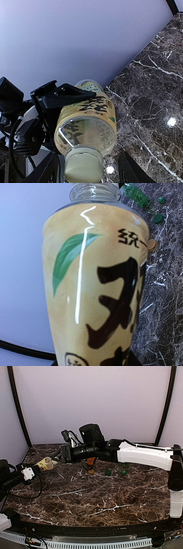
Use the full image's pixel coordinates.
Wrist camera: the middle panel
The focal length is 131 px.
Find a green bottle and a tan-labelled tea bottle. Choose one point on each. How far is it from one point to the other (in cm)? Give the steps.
Green bottle: pixel (136, 194), depth ≈ 45.5 cm
Tan-labelled tea bottle: pixel (96, 289), depth ≈ 5.6 cm
Gap in the image plane ≈ 38.6 cm
Depth gap = 45.5 - 5.6 = 39.9 cm
Distance = √(gap in the image plane² + depth gap²) = √(38.6² + 39.9²) = 55.5 cm
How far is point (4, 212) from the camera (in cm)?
47.3
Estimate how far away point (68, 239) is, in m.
0.058
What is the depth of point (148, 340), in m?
0.267
